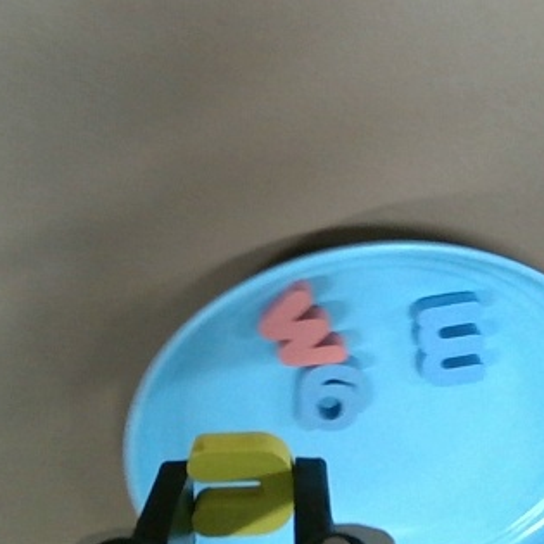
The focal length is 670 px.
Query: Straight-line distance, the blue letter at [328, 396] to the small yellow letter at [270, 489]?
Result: 4.8 in
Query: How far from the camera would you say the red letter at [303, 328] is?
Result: 9.6 in
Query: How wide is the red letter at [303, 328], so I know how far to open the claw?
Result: 0.9 in
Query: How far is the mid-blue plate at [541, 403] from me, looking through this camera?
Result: 10.4 in
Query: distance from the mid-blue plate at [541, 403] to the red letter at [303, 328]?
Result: 4.1 in
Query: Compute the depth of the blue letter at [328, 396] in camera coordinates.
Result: 10.4 in
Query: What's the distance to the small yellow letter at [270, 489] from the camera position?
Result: 5.7 in
